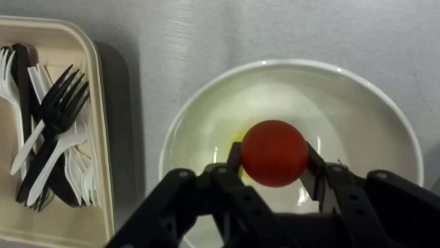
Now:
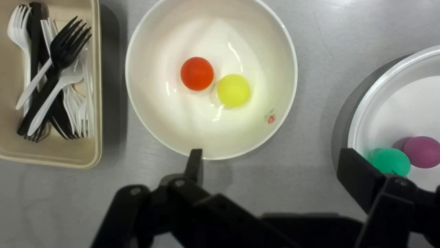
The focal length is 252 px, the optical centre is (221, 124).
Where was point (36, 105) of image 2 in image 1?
[34, 171]
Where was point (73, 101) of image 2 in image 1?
[77, 168]
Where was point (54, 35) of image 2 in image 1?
[46, 86]
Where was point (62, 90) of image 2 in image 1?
[62, 154]
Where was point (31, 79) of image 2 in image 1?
[25, 139]
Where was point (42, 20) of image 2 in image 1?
[29, 68]
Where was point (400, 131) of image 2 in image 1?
out of view
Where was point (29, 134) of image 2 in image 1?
[29, 203]
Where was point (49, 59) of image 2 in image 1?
[42, 120]
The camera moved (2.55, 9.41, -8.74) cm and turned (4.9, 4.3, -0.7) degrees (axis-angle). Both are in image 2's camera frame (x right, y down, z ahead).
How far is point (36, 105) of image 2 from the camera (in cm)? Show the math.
Match in image 1: (34, 171)
Lens distortion: small
Without the rotation = (34, 171) rotated by (-4.9, -4.3, 0.7) degrees = (-2, 195)
Shift in y = 195 - 105 = 90 px
Pixels from centre = 195 - 124 = 71 px
Depth = (focal length * move down - pixels from centre * move ahead) / shift = (252 * 9.41 - 71 * (-8.74)) / 90 = (2371.32 - (-620.54)) / 90 = 2991.86 / 90 = 33.2 cm
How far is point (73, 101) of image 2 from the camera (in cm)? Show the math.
Match in image 1: (77, 168)
Lens distortion: small
Without the rotation = (77, 168) rotated by (-4.9, -4.3, 0.7) degrees = (47, 191)
Shift in y = 191 - 101 = 90 px
Pixels from centre = 191 - 124 = 67 px
Depth = (focal length * move down - pixels from centre * move ahead) / shift = (252 * 9.41 - 67 * (-8.74)) / 90 = (2371.32 - (-585.58)) / 90 = 2956.9 / 90 = 32.9 cm
